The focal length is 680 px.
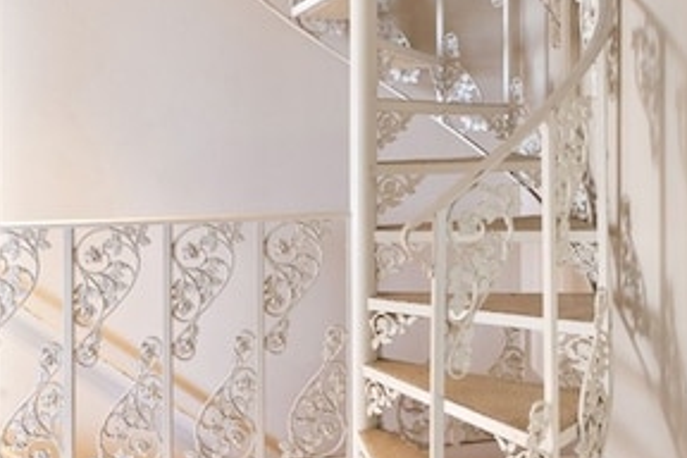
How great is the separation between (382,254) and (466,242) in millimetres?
805

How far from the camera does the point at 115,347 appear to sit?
3.39 meters

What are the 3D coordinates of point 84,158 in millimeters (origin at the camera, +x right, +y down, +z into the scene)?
(-1145, -342, 3321)

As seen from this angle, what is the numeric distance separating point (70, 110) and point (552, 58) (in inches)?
85.7

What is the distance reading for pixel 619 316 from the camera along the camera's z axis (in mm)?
2201

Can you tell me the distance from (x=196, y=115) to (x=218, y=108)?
103mm

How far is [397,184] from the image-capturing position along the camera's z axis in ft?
7.78

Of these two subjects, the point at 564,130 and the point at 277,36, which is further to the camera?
the point at 277,36

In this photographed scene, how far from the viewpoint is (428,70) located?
3.07m

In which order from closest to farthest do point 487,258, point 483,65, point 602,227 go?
point 487,258, point 602,227, point 483,65

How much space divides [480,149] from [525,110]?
0.45 m

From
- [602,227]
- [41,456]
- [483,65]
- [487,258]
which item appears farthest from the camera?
[483,65]

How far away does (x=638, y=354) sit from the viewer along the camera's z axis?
6.89 feet

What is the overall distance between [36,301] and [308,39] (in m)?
1.66

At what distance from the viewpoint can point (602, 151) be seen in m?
1.81

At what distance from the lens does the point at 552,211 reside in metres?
1.61

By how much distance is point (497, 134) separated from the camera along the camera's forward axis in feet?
9.69

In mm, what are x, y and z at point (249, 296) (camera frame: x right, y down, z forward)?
(-412, 302, 3372)

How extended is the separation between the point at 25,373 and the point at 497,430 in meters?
2.31

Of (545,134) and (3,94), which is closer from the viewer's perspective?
(545,134)

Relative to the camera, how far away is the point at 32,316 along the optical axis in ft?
10.5

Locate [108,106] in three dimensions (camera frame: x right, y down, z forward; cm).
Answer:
(-104, -58, 329)
